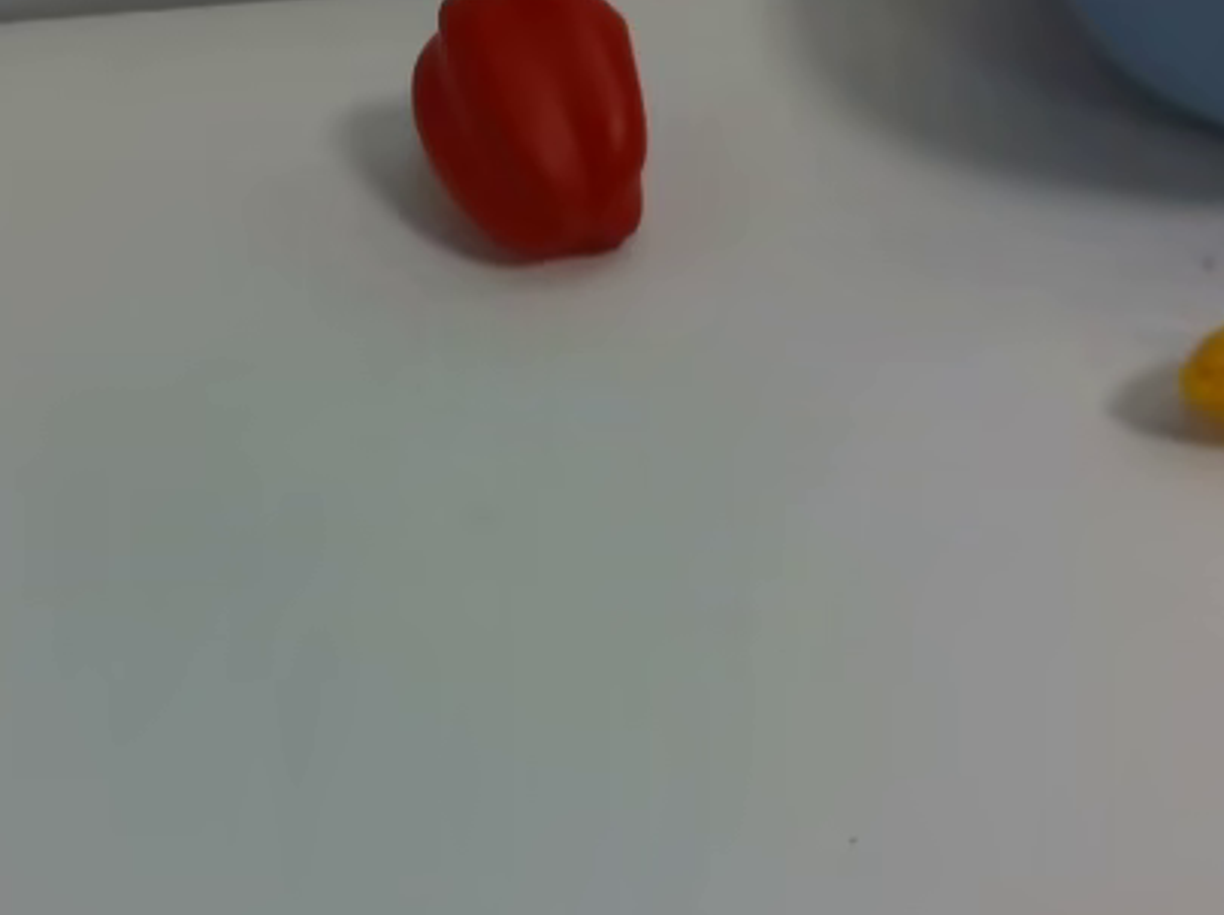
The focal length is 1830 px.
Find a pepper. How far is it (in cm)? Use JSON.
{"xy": [530, 113], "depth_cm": 53.2}
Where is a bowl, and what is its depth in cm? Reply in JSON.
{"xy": [1222, 7], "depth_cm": 50.5}
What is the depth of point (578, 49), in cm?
53.4
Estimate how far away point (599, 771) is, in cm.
43.1
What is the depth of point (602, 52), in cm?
53.6
